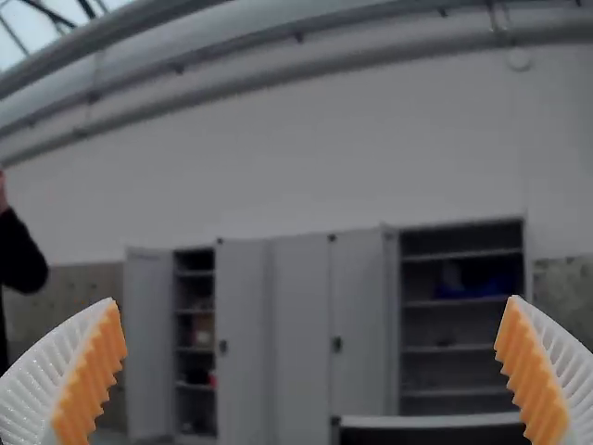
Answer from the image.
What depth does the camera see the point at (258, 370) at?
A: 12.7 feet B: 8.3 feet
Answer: A
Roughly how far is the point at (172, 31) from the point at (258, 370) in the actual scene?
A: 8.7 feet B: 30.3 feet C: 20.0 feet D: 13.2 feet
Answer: D
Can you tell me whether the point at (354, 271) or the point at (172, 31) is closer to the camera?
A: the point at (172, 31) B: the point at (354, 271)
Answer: B
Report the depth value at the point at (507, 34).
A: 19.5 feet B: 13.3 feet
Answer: B
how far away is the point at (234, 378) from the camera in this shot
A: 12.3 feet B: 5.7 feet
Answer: A
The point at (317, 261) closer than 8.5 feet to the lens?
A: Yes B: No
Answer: B
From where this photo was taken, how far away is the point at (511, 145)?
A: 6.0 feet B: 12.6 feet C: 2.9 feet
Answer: B
